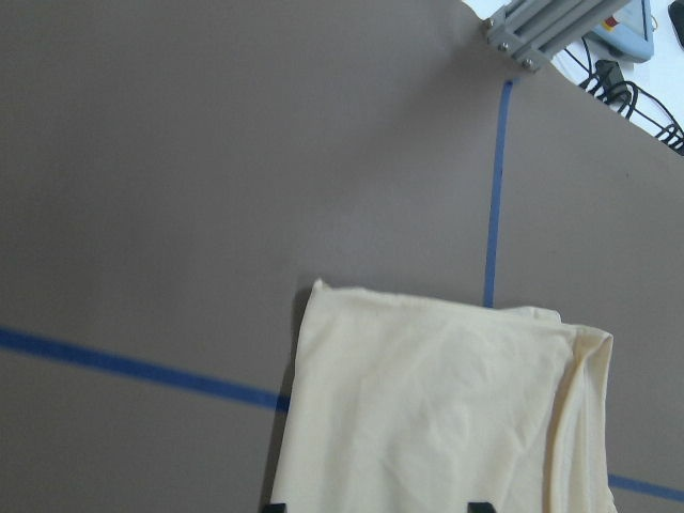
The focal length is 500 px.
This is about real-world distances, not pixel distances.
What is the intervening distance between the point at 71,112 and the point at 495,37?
0.384m

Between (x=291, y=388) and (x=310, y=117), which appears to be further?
(x=310, y=117)

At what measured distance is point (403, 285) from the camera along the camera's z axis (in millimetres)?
363

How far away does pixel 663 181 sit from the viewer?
587mm

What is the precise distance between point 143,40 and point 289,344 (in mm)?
211

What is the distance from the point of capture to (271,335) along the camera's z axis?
305 millimetres

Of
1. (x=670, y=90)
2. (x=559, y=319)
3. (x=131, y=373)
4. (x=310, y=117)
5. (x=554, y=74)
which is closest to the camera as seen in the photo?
(x=131, y=373)

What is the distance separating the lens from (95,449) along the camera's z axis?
246 mm

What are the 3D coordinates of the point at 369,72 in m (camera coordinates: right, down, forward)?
(0.021, -0.149, 0.396)

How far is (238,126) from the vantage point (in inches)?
12.90

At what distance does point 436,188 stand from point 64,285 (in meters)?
0.273

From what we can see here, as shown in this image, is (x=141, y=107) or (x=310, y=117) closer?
(x=141, y=107)

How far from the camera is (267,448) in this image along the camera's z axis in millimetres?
288

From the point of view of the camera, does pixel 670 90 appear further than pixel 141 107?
Yes

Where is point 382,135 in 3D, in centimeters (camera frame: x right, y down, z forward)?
(3.1, -9.7, 38.7)

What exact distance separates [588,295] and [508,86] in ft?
0.704

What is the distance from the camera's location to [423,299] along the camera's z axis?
1.197 feet

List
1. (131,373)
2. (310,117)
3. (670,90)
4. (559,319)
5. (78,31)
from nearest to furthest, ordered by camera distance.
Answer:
(131,373), (78,31), (310,117), (559,319), (670,90)

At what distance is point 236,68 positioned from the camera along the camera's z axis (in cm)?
33.7

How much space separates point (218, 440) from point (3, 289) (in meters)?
0.134

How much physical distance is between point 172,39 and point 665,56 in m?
0.939

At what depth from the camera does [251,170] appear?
32.4cm

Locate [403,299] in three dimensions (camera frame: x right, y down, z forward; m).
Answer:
(0.043, 0.029, 0.354)
